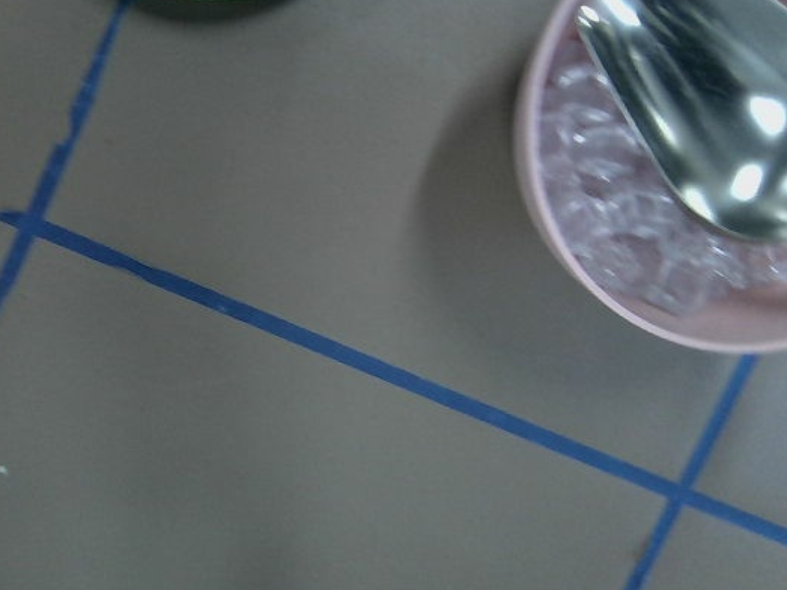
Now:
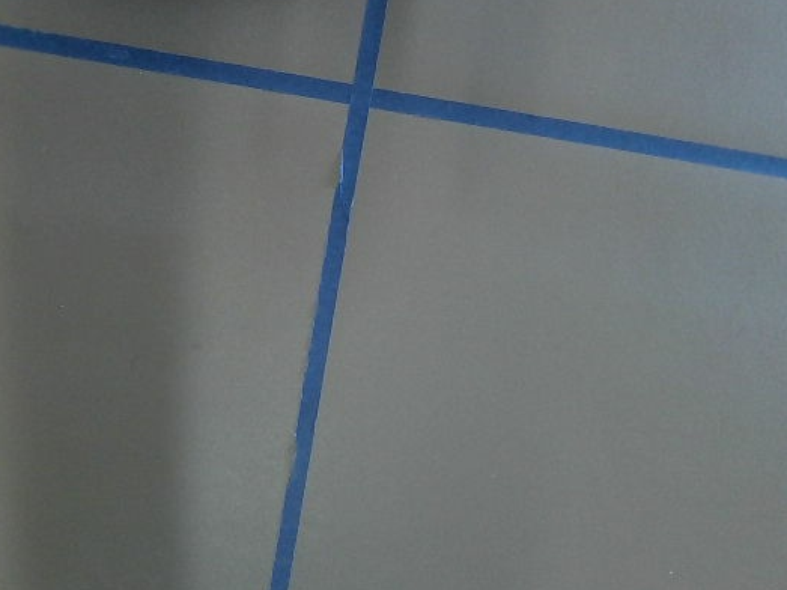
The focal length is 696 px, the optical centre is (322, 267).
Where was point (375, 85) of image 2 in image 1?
[694, 488]
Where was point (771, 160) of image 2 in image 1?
out of view
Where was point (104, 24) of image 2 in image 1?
[494, 393]
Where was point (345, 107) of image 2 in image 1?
[665, 498]
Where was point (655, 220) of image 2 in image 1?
out of view
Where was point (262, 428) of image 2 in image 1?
out of view
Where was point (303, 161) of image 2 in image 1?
[619, 535]
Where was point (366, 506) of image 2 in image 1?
out of view
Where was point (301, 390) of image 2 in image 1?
out of view
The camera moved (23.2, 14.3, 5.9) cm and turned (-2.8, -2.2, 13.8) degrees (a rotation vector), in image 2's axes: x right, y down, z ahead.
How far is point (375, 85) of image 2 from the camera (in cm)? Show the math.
In image 1: (694, 488)
Lens distortion: small
Without the rotation = (694, 488) rotated by (2.8, 2.2, -13.8) degrees = (763, 357)
Disparity in x = 763 - 375 = 388 px
Pixels from centre = 763 - 322 = 441 px
Depth = (focal length * move right - pixels from centre * move ahead) / disparity = (696 * 23.2 - 441 * 5.9) / 388 = (16147.2 - 2601.9) / 388 = 13545.3 / 388 = 34.9 cm
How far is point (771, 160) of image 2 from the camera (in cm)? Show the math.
In image 1: out of view, so can't triangulate
Estimated depth: about 36.2 cm
